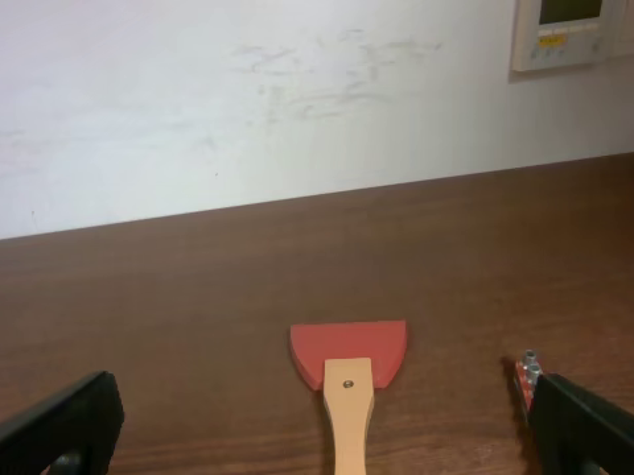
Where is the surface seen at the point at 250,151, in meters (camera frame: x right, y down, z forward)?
(-0.092, -0.120, 0.595)

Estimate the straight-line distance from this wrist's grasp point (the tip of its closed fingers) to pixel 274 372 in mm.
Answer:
254

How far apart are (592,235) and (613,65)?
29.5 cm

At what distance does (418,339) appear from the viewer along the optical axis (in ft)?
1.150

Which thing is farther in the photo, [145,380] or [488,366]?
[145,380]

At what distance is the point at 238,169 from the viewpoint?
23.87 inches

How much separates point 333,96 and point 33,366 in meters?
0.450

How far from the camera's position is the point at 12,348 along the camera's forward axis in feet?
1.302

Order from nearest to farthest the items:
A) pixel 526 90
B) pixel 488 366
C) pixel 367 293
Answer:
pixel 488 366, pixel 367 293, pixel 526 90

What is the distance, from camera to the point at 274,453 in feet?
0.901

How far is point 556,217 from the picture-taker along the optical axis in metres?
0.502

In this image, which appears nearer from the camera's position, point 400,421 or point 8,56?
point 400,421

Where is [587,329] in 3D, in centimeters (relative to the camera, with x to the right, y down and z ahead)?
(21.6, 7.3, 33.9)

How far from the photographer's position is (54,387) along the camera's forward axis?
34.8 centimetres

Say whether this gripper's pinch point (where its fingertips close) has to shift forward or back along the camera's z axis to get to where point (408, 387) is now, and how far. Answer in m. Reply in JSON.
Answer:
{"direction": "forward", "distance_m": 0.214}

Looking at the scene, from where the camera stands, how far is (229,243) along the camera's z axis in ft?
1.751

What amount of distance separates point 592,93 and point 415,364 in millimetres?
521

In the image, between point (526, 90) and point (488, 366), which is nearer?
point (488, 366)

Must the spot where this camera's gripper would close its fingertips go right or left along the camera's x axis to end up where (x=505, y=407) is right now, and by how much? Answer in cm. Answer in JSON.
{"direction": "right", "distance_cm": 12.6}

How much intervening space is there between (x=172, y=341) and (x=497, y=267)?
31.9cm

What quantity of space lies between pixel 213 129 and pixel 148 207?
15.1 centimetres

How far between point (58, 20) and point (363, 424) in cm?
55.0

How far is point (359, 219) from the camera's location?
1.804 feet

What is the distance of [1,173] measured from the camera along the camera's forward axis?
0.575 m

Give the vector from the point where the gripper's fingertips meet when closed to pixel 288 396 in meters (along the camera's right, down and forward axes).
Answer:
(-0.021, 0.082, 0.220)

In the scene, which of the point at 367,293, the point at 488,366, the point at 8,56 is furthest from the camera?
the point at 8,56

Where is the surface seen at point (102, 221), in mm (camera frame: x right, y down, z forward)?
(-311, -24, 621)
